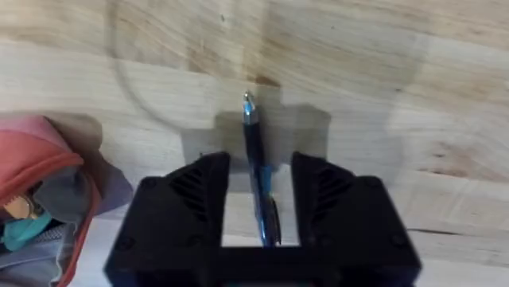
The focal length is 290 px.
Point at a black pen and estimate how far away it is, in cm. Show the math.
Pixel: (258, 171)
Edges: (250, 170), (269, 167)
Span in pixels = √((269 - 250)² + (170 - 167)²) = 19 px
True span ≈ 1.4 cm
Distance from the camera = focal length × true span / span in pixels = 290 × 1.4 / 19 = 21.4 cm
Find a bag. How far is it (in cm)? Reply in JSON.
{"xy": [48, 159], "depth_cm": 16.2}
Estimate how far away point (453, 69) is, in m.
0.17
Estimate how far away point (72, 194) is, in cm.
18.0
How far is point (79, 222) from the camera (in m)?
0.18
